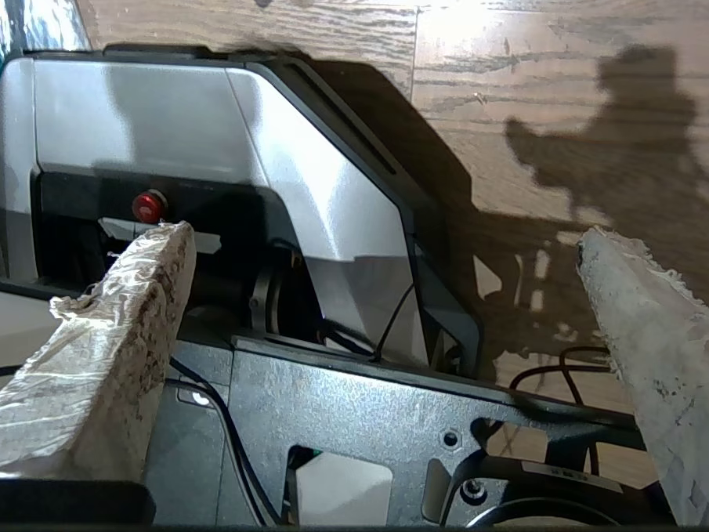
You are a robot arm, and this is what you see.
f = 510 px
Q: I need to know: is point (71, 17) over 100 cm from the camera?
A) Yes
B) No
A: B
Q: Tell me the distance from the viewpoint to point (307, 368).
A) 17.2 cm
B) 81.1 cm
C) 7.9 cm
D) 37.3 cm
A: D
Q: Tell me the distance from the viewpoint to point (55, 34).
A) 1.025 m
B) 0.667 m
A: B
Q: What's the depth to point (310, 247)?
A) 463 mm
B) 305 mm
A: A
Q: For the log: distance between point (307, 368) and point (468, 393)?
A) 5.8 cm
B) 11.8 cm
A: B
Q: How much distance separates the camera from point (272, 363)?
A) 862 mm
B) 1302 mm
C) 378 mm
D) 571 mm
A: C
